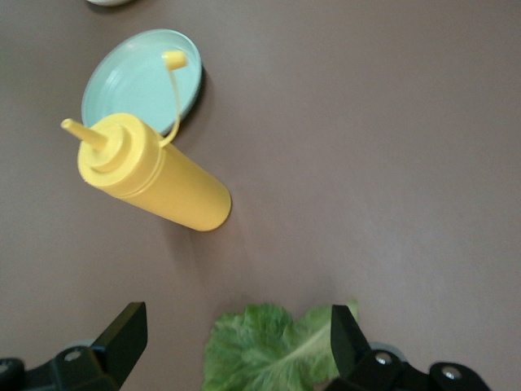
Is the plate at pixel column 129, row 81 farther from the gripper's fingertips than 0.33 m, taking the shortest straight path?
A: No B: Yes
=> B: Yes
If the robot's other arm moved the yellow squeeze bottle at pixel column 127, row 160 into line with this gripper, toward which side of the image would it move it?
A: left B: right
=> B: right
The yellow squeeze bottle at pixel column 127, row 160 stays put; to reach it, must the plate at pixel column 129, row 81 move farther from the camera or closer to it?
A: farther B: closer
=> B: closer
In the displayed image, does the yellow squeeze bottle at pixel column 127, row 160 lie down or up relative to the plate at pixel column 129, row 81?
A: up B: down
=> B: down
